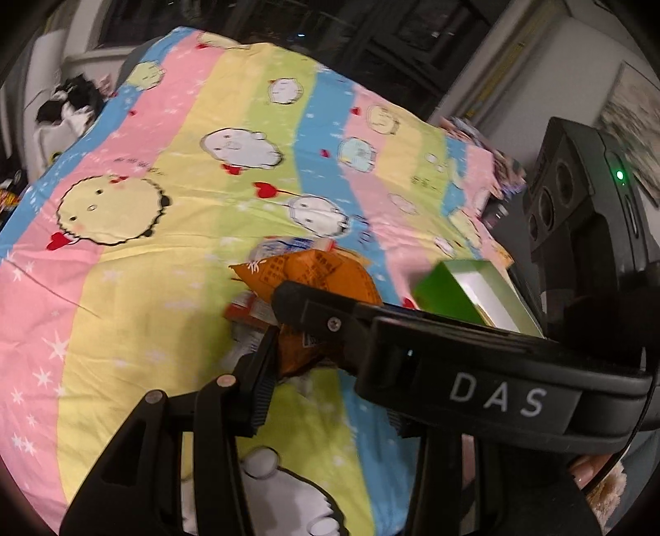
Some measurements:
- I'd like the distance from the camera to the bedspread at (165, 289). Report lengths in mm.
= 194
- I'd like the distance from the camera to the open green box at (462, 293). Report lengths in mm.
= 280
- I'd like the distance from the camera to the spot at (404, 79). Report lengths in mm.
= 1138
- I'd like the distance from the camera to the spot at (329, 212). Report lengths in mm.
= 400
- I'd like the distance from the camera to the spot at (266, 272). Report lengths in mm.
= 126
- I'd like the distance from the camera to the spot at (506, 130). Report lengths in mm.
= 1105
